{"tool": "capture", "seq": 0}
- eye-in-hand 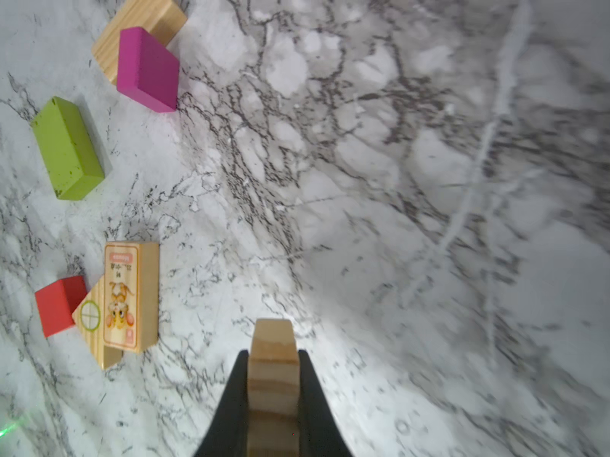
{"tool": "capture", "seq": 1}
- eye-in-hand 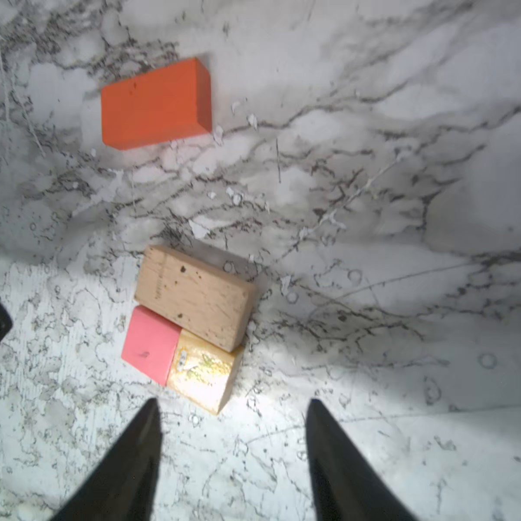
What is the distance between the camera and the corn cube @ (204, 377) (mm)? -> 138 millimetres
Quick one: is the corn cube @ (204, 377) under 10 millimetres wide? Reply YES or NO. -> NO
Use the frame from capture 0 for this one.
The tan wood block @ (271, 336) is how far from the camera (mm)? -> 83 millimetres
